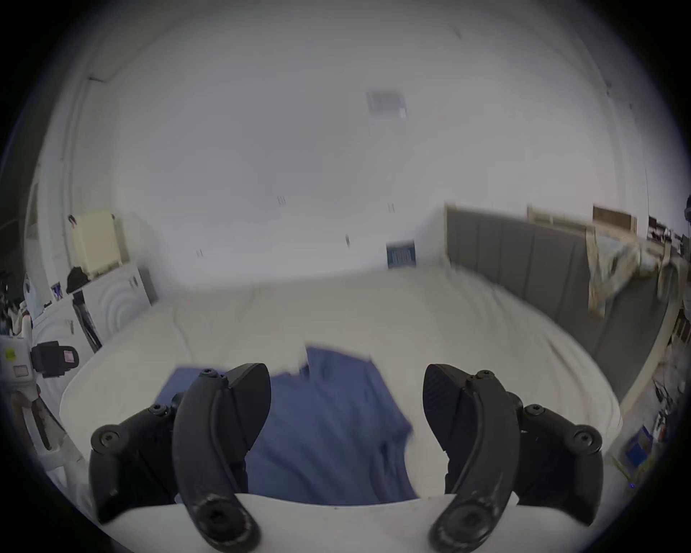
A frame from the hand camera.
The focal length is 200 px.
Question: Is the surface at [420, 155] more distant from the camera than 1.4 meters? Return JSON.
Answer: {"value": false}

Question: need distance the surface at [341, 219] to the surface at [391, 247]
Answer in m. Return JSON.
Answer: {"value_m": 0.334}

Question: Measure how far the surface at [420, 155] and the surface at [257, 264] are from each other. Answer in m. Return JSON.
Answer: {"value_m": 1.176}

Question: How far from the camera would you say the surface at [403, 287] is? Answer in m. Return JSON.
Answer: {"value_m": 0.873}

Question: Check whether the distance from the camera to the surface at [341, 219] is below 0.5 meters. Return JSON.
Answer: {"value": false}

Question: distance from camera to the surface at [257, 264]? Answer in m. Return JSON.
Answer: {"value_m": 1.181}

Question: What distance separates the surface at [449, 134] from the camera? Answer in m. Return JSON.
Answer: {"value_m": 0.954}

